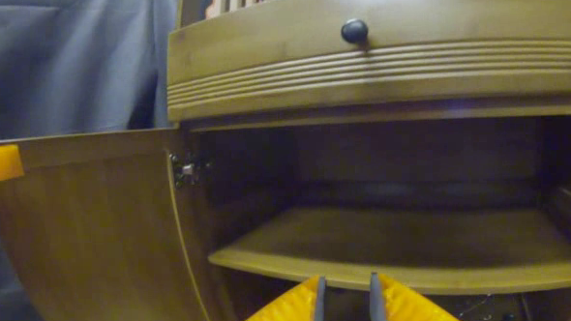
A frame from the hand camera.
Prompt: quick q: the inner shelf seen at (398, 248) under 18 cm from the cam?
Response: nope

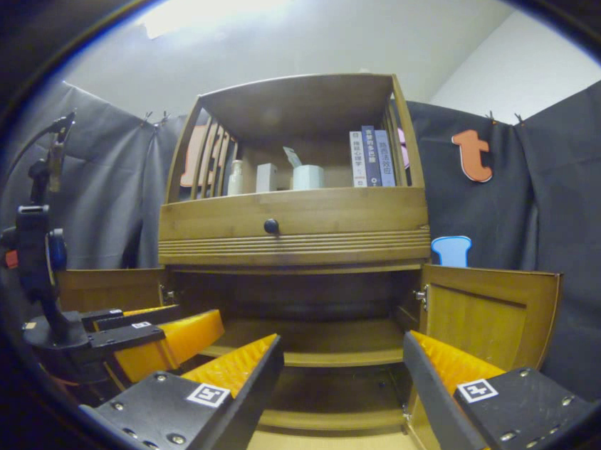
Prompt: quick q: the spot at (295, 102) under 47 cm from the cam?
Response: nope

